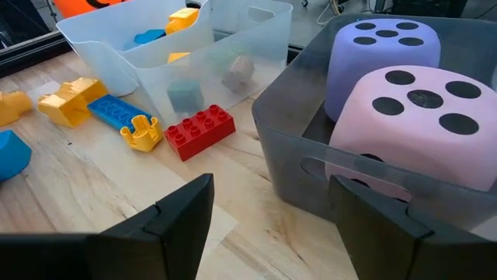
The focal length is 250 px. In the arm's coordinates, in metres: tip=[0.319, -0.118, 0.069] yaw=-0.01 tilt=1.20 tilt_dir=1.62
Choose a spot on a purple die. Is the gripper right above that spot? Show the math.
Purple die: at (377, 43)
Spot straight below the gripper: (282, 265)
Gap right in the image ≈ 0.090 m
Gap up in the image ≈ 0.128 m
Image right, in the arm's axes = (cos(yaw), sin(yaw)) = (cos(-0.01), sin(-0.01)) = (1.000, -0.010)
Image up, in the arm's axes = (-sin(yaw), cos(yaw)) = (0.010, 1.000)
Move = gap right · image right + gap up · image up = 0.090 · (1.000, -0.010) + 0.128 · (0.010, 1.000) = (0.091, 0.127) m
Target = tip + move = (0.319, -0.118) + (0.091, 0.127) = (0.410, 0.009) m
Length of the move = √(0.091² + 0.127²) = 0.156 m
Lined up (within 0.02 m)? 0.156 ≥ 0.02, so no
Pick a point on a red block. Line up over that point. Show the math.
Red block: at (204, 128)
Spot straight below the gripper: (282, 265)
Gap right in the image ≈ -0.063 m
Gap up in the image ≈ 0.124 m
Image right, in the arm's axes = (cos(yaw), sin(yaw)) = (cos(-0.01), sin(-0.01)) = (1.000, -0.010)
Image up, in the arm's axes = (-sin(yaw), cos(yaw)) = (0.010, 1.000)
Move = gap right · image right + gap up · image up = -0.063 · (1.000, -0.010) + 0.124 · (0.010, 1.000) = (-0.062, 0.125) m
Target = tip + move = (0.319, -0.118) + (-0.062, 0.125) = (0.257, 0.007) m
Length of the move = √((-0.062)² + 0.125²) = 0.140 m
Lined up before the move (within 0.02 m)? 0.140 ≥ 0.02, so no
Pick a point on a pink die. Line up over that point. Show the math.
Pink die: at (418, 120)
Spot straight below the gripper: (282, 265)
Gap right in the image ≈ 0.079 m
Gap up in the image ≈ 0.037 m
Image right, in the arm's axes = (cos(yaw), sin(yaw)) = (cos(-0.01), sin(-0.01)) = (1.000, -0.010)
Image up, in the arm's axes = (-sin(yaw), cos(yaw)) = (0.010, 1.000)
Move = gap right · image right + gap up · image up = 0.079 · (1.000, -0.010) + 0.037 · (0.010, 1.000) = (0.079, 0.036) m
Target = tip + move = (0.319, -0.118) + (0.079, 0.036) = (0.398, -0.082) m
Length of the move = √(0.079² + 0.036²) = 0.087 m
Lined up before the move (within 0.02 m)? 0.087 ≥ 0.02, so no
